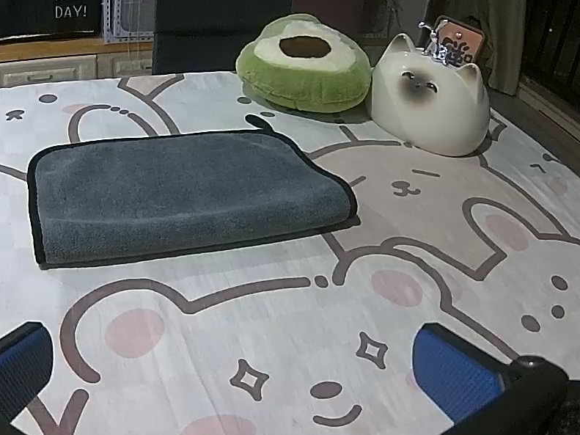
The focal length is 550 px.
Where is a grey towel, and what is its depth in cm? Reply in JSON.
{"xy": [114, 199], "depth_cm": 50.7}
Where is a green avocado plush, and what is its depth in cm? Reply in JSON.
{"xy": [305, 67], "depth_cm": 66.2}
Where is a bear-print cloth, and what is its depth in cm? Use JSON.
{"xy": [268, 358], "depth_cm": 39.3}
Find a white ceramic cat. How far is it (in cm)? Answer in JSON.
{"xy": [435, 106], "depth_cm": 64.0}
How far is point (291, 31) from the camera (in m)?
0.725
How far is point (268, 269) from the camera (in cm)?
47.1
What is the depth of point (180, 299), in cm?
43.2
